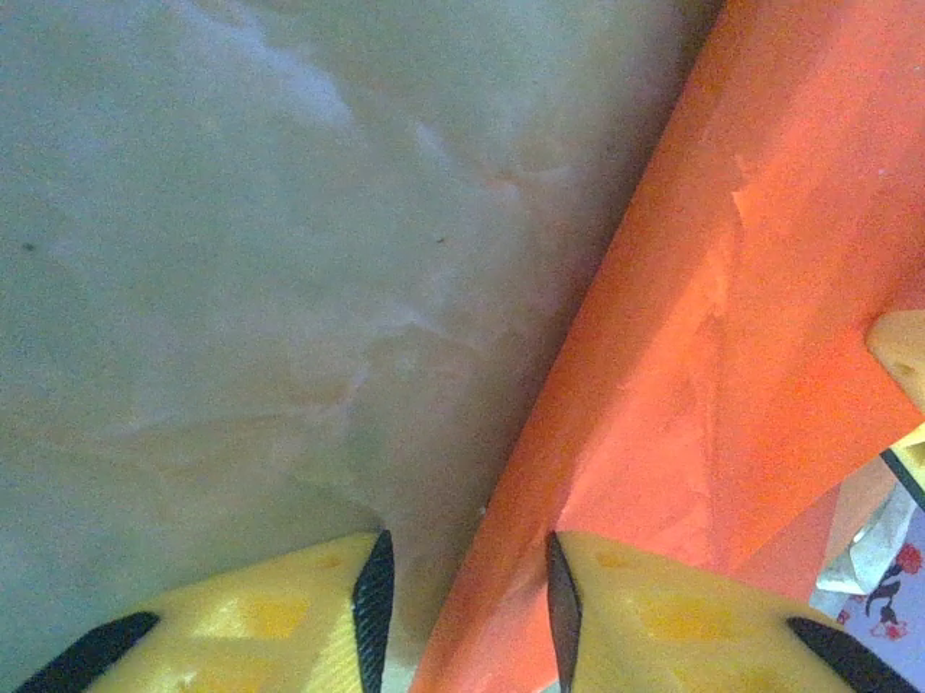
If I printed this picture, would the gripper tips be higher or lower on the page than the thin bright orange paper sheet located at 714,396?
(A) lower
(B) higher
(A)

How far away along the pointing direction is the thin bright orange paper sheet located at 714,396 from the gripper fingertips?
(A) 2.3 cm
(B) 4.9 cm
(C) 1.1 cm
(B)

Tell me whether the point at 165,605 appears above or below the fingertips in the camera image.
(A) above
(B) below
(B)

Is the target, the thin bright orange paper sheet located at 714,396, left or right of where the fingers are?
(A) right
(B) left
(A)

